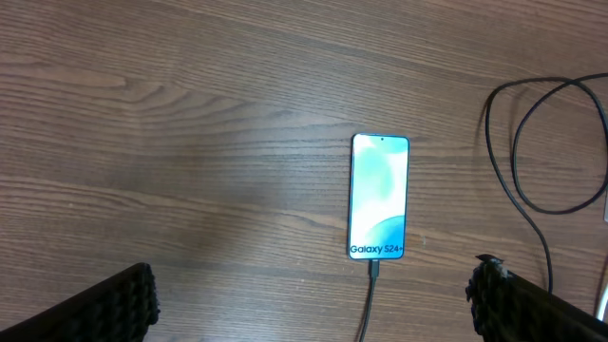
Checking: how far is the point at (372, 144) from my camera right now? about 0.384 m
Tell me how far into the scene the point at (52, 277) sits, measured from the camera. about 0.328 m
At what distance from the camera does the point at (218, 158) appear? about 0.357 m
